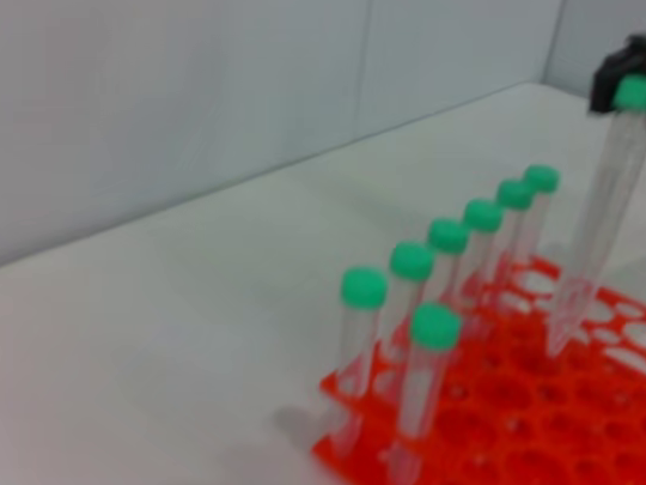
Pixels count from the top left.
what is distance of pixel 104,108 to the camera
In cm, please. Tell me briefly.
50.2 cm from the camera.
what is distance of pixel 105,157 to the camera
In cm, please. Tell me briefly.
52.2 cm from the camera.
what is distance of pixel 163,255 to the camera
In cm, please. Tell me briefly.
52.2 cm from the camera.
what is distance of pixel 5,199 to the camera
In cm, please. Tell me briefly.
48.1 cm from the camera.
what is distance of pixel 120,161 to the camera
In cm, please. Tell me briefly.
53.2 cm from the camera.
